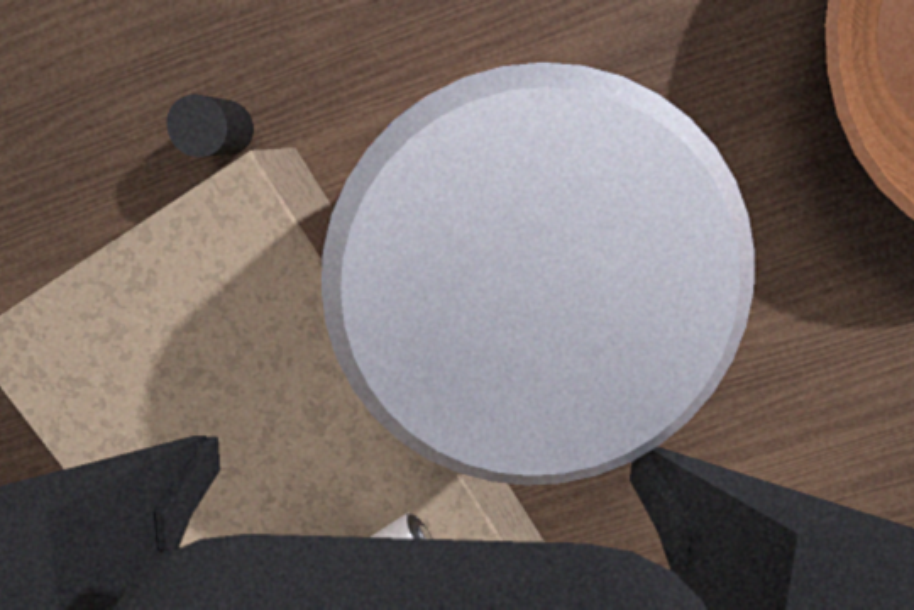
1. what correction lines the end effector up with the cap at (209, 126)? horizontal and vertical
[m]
Left 0.061 m, up 0.063 m.
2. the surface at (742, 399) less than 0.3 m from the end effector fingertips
Yes.
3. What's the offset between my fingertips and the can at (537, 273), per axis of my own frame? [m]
Right 0.019 m, up 0.039 m, back 0.011 m.
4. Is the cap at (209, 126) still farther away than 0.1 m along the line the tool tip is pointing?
No.
